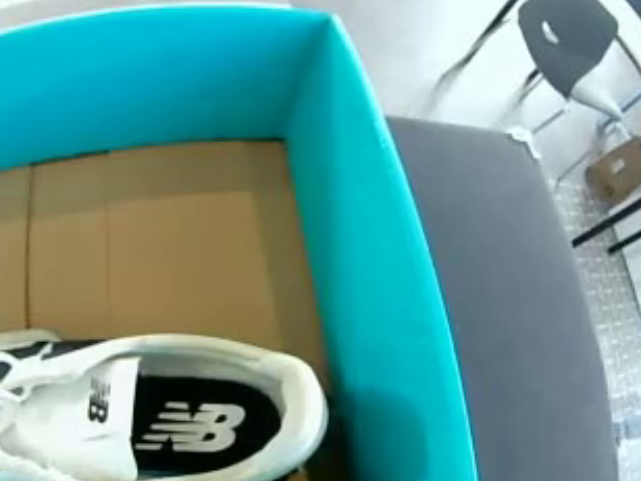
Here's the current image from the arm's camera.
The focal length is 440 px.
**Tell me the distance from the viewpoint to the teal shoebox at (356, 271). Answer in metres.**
~0.256 m

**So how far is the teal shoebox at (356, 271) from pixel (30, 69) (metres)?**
~0.245 m

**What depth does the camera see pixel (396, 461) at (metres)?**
~0.214 m

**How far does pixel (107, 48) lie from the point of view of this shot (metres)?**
~0.234 m

